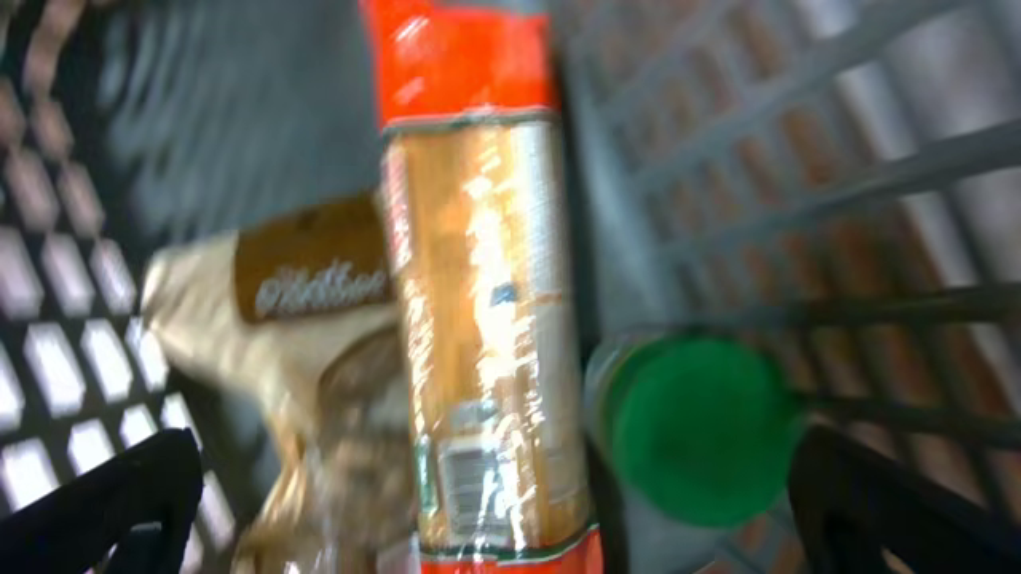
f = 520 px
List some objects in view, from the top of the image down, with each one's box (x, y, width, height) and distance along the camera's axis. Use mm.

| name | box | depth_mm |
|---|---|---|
| gray plastic basket | [555, 0, 466, 521] | 155 |
| brown and beige bag | [144, 196, 271, 378] | 217 |

